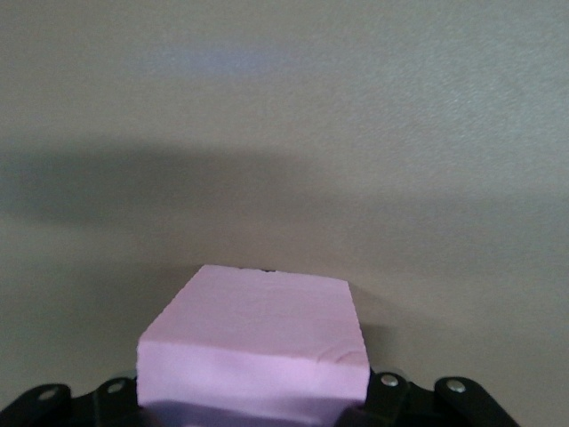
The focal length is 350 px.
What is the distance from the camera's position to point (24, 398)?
10.3 centimetres

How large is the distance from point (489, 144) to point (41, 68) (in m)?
0.174

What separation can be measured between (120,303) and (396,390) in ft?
0.392

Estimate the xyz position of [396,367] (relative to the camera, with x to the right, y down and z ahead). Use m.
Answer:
(0.049, 0.069, 0.153)

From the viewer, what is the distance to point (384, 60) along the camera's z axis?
125 millimetres

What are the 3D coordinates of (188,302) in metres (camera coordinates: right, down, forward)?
(-0.033, 0.030, 0.115)

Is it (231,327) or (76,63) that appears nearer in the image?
(231,327)

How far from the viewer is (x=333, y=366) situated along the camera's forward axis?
93 millimetres

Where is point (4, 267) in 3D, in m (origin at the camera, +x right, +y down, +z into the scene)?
(-0.126, 0.023, 0.152)

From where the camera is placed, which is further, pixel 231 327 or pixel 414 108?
pixel 414 108

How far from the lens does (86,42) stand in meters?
0.129

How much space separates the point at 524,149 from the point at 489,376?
10.0cm

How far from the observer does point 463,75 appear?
0.124 meters

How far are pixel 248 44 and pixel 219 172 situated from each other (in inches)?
1.92

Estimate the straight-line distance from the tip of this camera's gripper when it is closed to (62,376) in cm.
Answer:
9.9

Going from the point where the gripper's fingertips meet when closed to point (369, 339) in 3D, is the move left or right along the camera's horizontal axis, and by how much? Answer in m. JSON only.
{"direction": "right", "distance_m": 0.047}

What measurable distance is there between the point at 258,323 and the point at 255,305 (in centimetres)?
1.2

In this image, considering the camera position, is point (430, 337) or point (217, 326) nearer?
point (217, 326)

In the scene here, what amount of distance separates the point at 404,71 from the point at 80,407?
0.155 m

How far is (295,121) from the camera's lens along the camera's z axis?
13.2 cm

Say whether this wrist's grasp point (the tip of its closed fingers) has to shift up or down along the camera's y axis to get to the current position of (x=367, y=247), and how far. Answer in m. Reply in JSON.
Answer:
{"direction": "up", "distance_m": 0.046}

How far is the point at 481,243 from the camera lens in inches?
5.44

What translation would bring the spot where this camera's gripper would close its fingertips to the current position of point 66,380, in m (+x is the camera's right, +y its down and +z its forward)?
(-0.096, 0.020, 0.001)

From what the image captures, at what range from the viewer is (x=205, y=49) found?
0.417ft

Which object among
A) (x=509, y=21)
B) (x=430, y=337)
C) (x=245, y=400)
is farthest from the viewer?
(x=430, y=337)

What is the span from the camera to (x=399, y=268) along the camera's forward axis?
0.143 m

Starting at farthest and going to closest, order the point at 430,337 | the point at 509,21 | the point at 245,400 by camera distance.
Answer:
the point at 430,337
the point at 509,21
the point at 245,400
